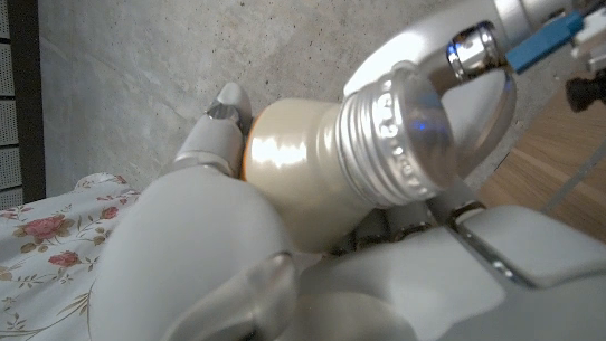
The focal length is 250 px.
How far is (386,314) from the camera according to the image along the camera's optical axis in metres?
0.054

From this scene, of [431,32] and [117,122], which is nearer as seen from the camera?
[431,32]

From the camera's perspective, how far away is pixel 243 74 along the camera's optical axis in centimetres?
72.4

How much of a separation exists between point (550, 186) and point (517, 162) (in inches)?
5.14

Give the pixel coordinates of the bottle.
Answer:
(342, 157)

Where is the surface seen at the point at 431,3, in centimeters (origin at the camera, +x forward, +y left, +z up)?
(51.6, -26.7, 31.7)

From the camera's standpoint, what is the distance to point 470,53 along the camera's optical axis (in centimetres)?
13.4

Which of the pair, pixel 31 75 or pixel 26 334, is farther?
pixel 31 75

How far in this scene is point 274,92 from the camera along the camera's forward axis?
698 mm

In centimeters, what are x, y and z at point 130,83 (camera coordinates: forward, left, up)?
(90.0, 59.4, 27.5)

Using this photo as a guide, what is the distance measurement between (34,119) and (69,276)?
1.011 m

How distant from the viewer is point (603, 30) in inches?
3.79

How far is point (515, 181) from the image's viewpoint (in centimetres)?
43.4

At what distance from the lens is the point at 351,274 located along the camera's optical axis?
0.064 metres

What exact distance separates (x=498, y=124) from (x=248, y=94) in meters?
0.680

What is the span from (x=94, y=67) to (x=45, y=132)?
0.484 metres

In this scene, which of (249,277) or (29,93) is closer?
(249,277)

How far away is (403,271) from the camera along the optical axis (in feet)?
0.198
